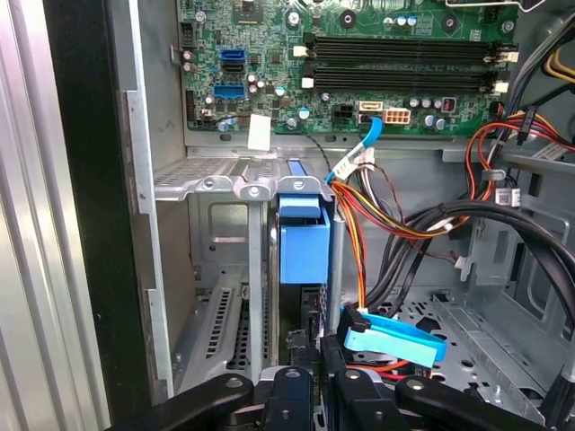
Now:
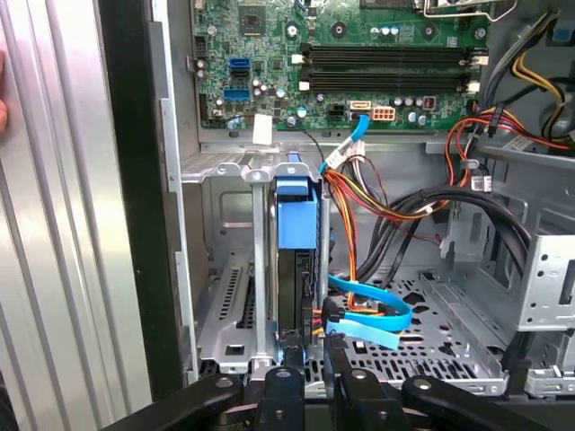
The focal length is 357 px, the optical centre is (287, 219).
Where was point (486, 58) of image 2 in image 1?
[516, 55]
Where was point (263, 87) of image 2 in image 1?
[260, 84]
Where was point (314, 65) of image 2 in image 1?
[318, 60]
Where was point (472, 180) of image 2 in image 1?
[496, 193]
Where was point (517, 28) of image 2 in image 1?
[546, 22]
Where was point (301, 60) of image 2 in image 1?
[304, 53]
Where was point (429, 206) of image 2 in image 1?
[447, 221]
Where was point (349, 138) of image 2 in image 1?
[360, 145]
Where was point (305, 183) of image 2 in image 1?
[315, 202]
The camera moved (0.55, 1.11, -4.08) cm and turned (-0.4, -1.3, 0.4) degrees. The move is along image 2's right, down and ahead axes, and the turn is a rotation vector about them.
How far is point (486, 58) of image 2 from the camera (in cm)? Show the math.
Same point in image 1: (516, 55)
Lens distortion: small
Corrected for the turn = (516, 55) rotated by (0.4, 1.3, -0.4) degrees = (527, 48)
Disparity in x = 527 - 486 = 41 px
Pixels from centre = 527 - 287 = 240 px
Depth = (focal length × move right - pixels from centre × move ahead) / disparity = (357 × 0.55 - 240 × (-4.08)) / 41 = (196.35 - (-979.2)) / 41 = 1175.55 / 41 = 28.7 cm
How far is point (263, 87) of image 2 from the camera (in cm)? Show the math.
Same point in image 1: (260, 84)
Lens distortion: small
Corrected for the turn = (260, 84) rotated by (0.4, 1.3, -0.4) degrees = (267, 82)
Disparity in y = 82 - 87 = -5 px, too small to triangulate
Depth ≈ 29.9 cm
